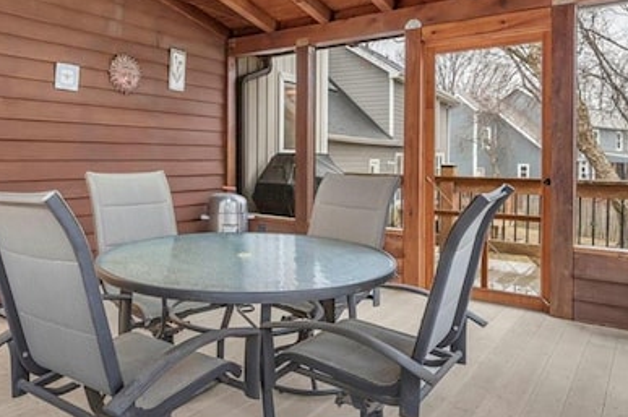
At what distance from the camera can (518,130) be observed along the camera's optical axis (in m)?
4.35

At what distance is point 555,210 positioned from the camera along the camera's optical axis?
4.11m

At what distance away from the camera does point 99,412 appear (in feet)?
4.77

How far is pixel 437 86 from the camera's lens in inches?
181

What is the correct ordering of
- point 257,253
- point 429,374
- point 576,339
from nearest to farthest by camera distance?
point 429,374, point 257,253, point 576,339

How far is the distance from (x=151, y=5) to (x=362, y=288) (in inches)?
152

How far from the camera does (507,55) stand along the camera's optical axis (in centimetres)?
437

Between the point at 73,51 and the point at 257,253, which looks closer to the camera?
the point at 257,253

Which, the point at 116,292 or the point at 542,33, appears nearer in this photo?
the point at 116,292

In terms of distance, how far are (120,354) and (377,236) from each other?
1.48m

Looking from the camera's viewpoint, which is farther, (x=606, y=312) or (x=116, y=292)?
(x=606, y=312)

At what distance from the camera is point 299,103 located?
5107 millimetres

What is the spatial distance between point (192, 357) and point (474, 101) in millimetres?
3521

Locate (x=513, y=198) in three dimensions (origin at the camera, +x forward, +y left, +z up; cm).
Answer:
(449, -156, 10)

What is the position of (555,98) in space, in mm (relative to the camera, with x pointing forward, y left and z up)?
(3992, -1701, 803)

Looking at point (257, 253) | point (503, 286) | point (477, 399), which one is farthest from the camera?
point (503, 286)

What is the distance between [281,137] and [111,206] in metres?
3.24

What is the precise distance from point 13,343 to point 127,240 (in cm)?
120

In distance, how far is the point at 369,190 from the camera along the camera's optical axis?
2.91 meters

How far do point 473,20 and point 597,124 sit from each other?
51.1 inches

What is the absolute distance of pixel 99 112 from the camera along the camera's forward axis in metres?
4.23

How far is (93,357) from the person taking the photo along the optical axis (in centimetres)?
137

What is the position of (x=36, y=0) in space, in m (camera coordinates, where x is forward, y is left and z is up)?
(3.68, 2.12, 1.58)
